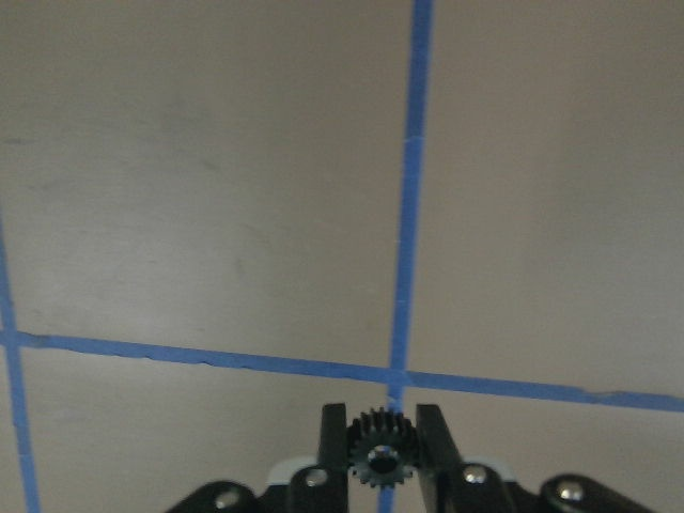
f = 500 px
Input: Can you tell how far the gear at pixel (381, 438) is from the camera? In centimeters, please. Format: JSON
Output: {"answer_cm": 13.5}
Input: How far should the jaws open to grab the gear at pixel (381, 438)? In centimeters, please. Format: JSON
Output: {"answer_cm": 1.8}
